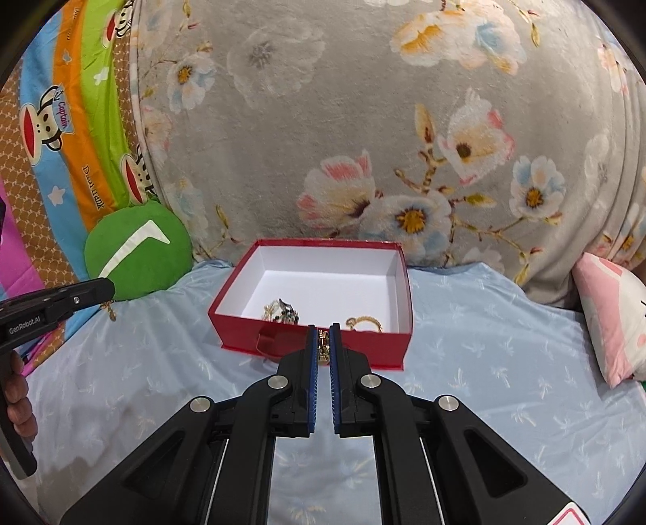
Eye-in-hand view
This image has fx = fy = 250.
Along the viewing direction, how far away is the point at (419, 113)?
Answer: The point at (419, 113) appears at a camera distance of 383 mm.
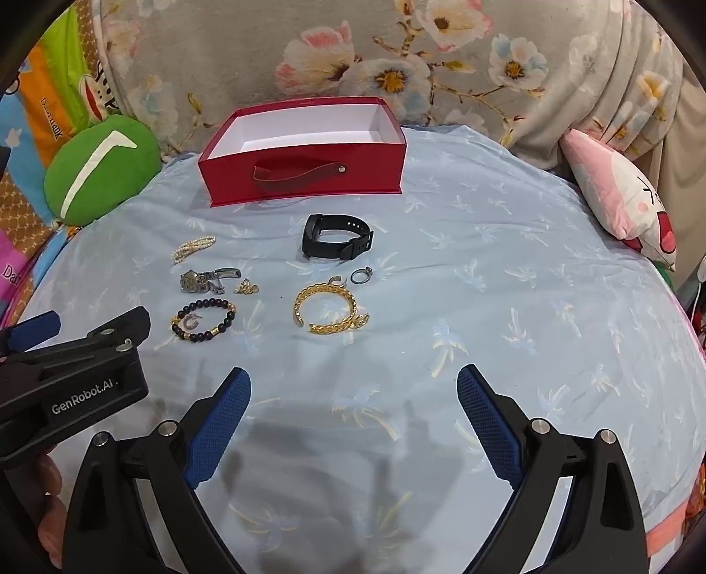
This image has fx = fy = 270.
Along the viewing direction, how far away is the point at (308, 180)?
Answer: The point at (308, 180) appears at a camera distance of 374 mm.
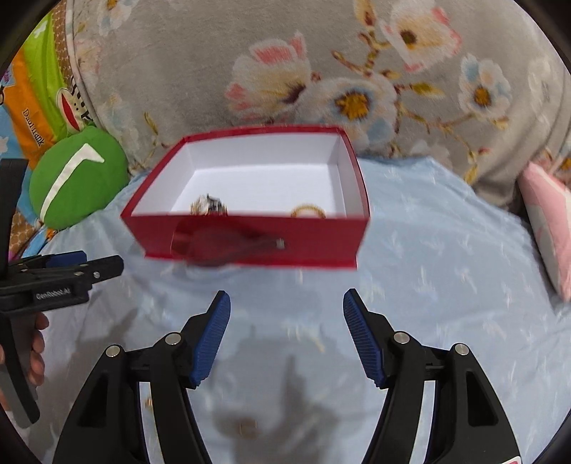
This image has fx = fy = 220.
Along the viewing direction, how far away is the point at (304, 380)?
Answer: The point at (304, 380) appears at a camera distance of 177 mm.
